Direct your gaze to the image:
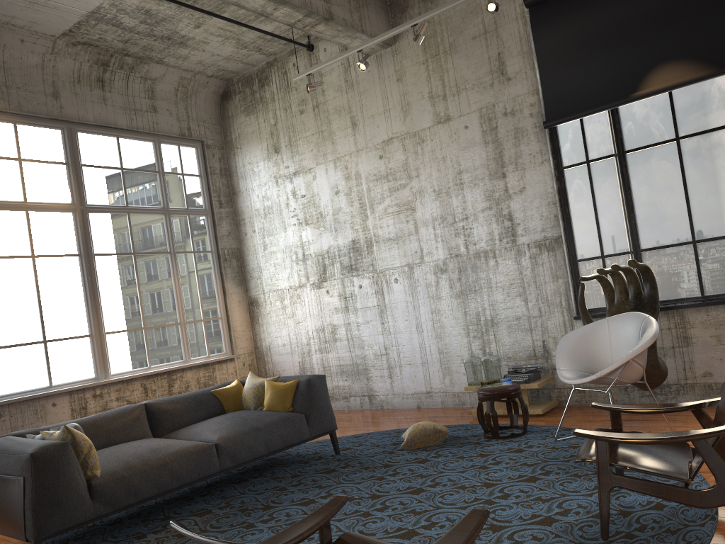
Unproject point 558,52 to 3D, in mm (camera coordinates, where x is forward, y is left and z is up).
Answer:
(6757, -2116, 2577)

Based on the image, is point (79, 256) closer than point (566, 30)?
No

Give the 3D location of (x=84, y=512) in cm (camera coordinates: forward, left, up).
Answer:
(424, 188, -149)

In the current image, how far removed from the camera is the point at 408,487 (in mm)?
4800

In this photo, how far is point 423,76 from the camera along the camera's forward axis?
7.81 meters

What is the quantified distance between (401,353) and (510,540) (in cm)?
482

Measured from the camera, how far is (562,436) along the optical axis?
222 inches

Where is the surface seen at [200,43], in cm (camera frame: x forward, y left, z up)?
(849, 220, 336)

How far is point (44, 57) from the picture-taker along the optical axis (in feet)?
25.7

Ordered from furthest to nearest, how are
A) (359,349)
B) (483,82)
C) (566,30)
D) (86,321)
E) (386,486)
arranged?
(359,349) > (86,321) > (483,82) > (566,30) > (386,486)

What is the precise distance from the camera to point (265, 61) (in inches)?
370

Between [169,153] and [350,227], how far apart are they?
3023 millimetres

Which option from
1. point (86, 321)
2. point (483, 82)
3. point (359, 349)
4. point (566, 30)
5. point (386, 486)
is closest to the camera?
point (386, 486)

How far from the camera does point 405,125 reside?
8.02 meters

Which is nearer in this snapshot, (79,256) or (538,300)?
(538,300)

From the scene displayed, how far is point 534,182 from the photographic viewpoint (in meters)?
7.04

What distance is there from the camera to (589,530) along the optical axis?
350cm

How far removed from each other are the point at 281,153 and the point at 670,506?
285 inches

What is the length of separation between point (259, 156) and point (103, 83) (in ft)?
7.74

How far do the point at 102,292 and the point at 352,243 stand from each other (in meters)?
3.37

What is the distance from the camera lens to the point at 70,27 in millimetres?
7564

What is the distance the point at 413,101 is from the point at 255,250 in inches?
137

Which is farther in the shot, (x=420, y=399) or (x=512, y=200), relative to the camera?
(x=420, y=399)
